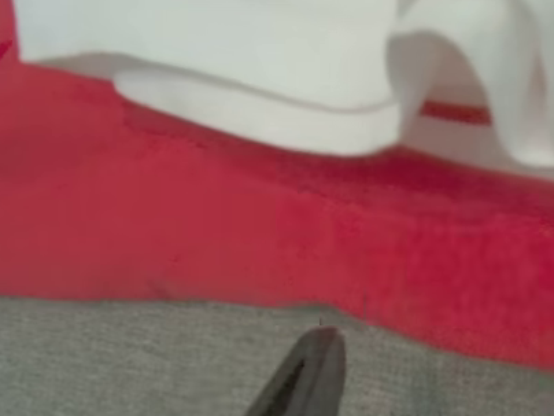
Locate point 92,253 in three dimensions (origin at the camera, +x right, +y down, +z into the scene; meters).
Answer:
(-0.043, 0.012, 0.178)

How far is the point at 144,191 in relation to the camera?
0.173 meters

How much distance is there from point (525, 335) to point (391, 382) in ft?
0.100

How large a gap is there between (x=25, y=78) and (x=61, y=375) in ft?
0.238

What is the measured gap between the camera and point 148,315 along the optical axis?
0.170 meters

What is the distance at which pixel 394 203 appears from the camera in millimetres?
145

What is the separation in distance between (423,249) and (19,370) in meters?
0.109

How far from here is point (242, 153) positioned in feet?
0.523

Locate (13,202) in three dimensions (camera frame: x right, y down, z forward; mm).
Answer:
(-64, 0, 189)

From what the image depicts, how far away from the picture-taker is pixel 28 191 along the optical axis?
0.616ft

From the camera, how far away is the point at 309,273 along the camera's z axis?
0.152 metres

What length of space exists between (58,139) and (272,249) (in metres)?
0.061

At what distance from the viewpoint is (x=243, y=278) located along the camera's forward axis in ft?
0.522

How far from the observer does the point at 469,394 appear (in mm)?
130

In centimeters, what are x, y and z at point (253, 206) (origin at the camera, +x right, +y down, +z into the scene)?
(-0.5, 0.0, 16.1)

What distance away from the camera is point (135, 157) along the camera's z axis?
0.577 ft
